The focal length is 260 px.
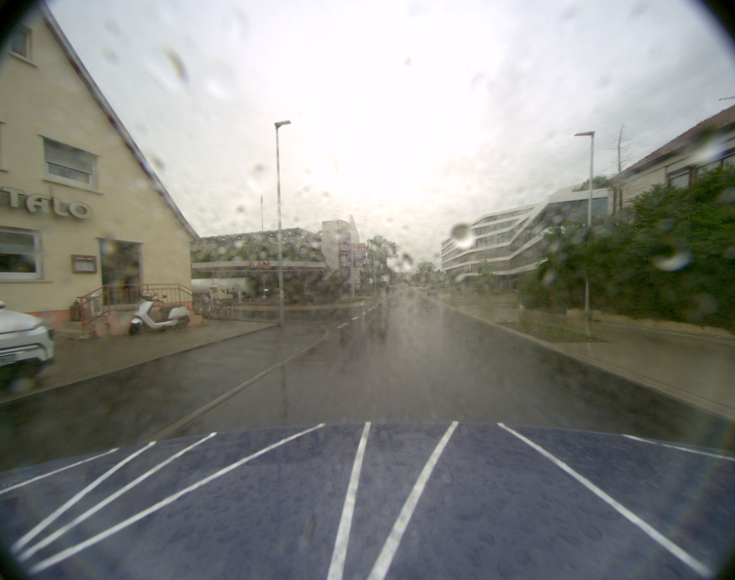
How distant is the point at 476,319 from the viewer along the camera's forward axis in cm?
1318

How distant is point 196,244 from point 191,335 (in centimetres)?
421

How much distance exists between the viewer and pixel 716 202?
7.10m

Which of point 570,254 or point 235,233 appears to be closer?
point 570,254

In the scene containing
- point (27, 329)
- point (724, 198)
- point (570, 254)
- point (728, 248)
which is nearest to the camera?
point (27, 329)

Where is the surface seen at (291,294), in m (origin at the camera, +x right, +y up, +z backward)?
(-7.97, -0.21, -26.53)

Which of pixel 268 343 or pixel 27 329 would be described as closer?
pixel 27 329

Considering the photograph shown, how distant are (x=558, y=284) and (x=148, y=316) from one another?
16.7 m

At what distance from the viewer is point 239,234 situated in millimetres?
62915

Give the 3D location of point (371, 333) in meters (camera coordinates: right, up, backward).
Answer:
(0.08, -1.55, -9.91)

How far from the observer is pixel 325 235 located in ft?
234

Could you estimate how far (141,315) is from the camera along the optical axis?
7502 millimetres

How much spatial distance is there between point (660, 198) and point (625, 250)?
2182mm

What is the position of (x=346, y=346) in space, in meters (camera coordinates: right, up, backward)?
(-0.67, -1.62, -7.76)

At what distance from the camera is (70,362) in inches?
210

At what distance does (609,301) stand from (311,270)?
41161mm

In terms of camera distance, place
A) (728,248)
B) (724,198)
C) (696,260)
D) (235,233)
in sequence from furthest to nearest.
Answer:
(235,233), (724,198), (696,260), (728,248)

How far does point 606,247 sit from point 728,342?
160 inches

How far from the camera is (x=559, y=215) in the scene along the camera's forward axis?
3411cm

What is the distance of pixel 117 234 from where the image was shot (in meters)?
8.33

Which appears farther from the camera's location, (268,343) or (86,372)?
(268,343)

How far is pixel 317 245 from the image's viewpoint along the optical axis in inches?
2515

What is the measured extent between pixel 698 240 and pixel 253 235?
2623 inches
